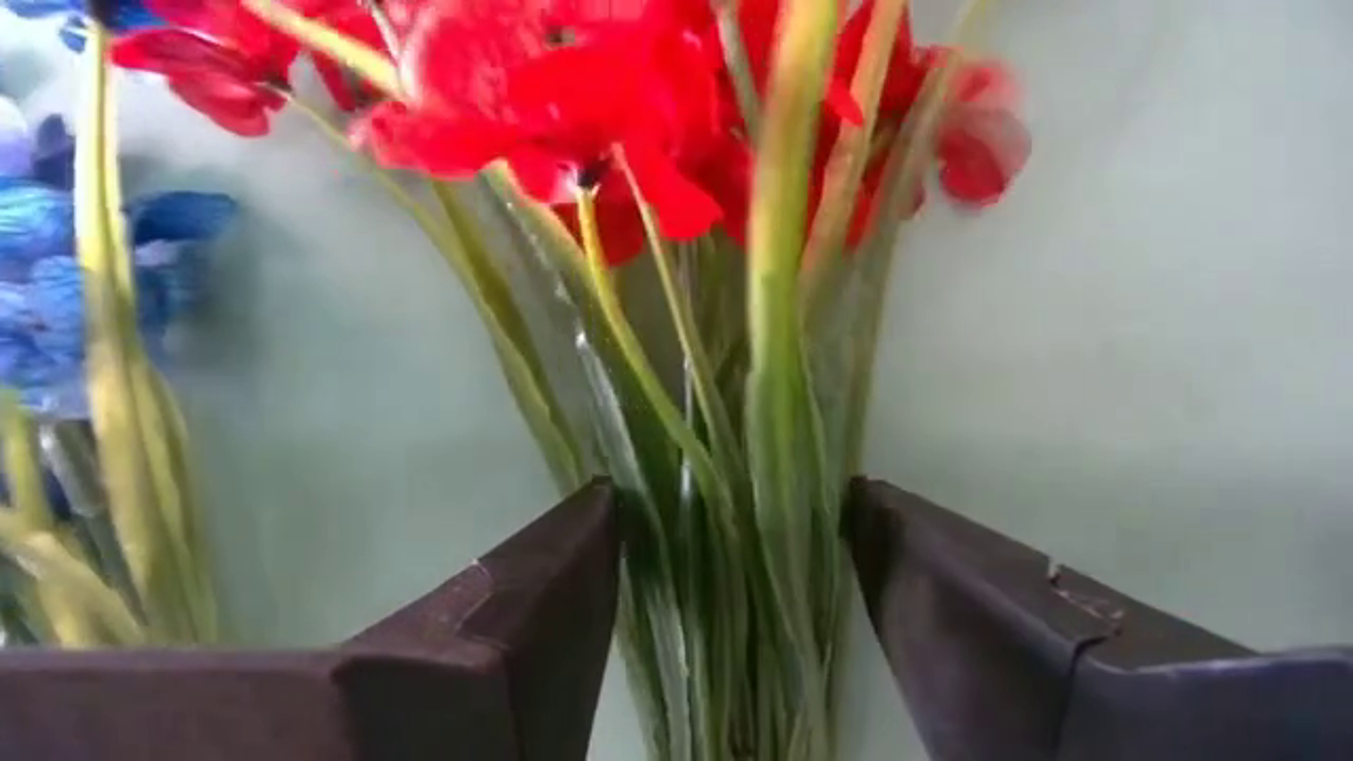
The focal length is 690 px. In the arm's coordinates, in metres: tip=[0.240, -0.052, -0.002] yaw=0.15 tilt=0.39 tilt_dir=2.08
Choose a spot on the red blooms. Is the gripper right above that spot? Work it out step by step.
Red blooms: at (548, 85)
Spot straight below the gripper: (745, 506)
Gap right in the picture ≈ -0.021 m
Gap up in the picture ≈ 0.055 m
Picture right, in the arm's axes = (cos(yaw), sin(yaw)) = (cos(0.15), sin(0.15)) = (0.989, 0.149)
Picture up, in the arm's axes = (-sin(yaw), cos(yaw)) = (-0.149, 0.989)
Move = gap right * picture right + gap up * picture up = -0.021 * (0.989, 0.149) + 0.055 * (-0.149, 0.989) = (-0.029, 0.051) m
Goal = tip + move = (0.240, -0.052) + (-0.029, 0.051) = (0.211, -0.001) m
Distance to move = sqrt((-0.029)^2 + 0.051^2) = 0.059 m
Lined up (within 0.02 m)? 0.059 >= 0.02, so no
